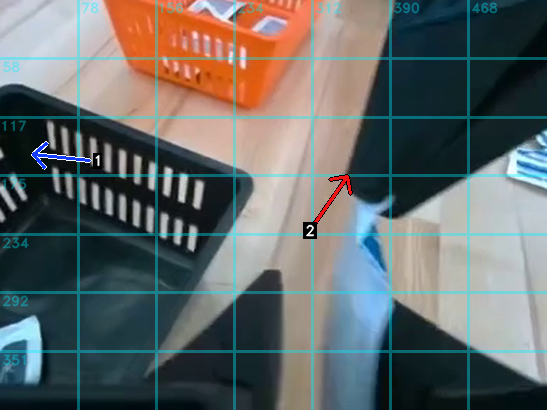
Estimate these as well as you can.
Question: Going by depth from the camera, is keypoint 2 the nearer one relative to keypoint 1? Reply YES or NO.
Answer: YES

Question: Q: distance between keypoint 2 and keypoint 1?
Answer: They're about 7 inches apart.

